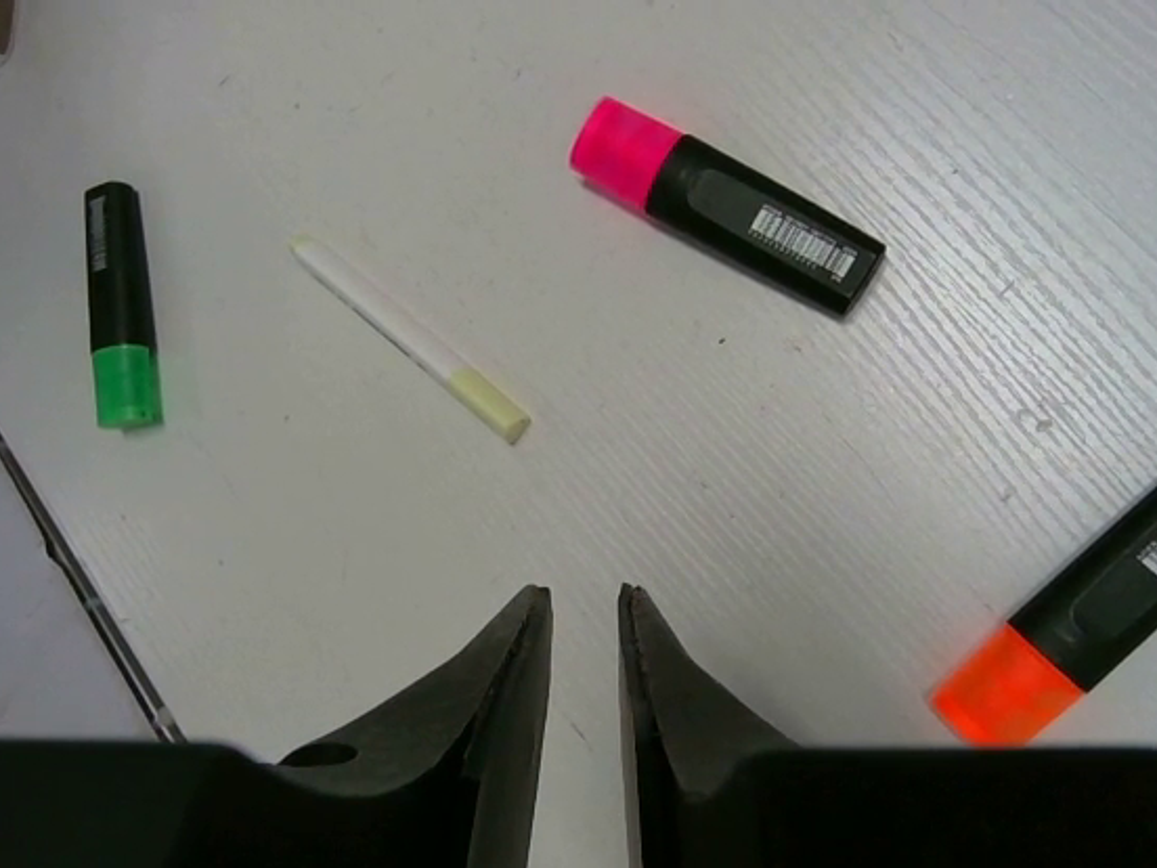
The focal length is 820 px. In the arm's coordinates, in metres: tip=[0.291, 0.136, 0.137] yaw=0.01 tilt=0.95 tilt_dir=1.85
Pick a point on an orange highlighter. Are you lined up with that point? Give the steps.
Orange highlighter: pixel (1111, 598)
Going straight down, the gripper lands at: (733, 571)
Error right in the picture ≈ 0.106 m
Error up in the picture ≈ -0.004 m
Picture right, in the arm's axes = (cos(yaw), sin(yaw)) = (cos(0.01), sin(0.01)) = (1.000, 0.010)
Picture up, in the arm's axes = (-sin(yaw), cos(yaw)) = (-0.010, 1.000)
Move = error right * picture right + error up * picture up = 0.106 * (1.000, 0.010) + (-0.004) * (-0.010, 1.000) = (0.106, -0.003) m
Target = tip + move = (0.291, 0.136) + (0.106, -0.003) = (0.397, 0.133) m
Distance to move = sqrt(0.106^2 + (-0.003)^2) = 0.106 m
Lined up (within 0.02 m)? 0.106 >= 0.02, so no
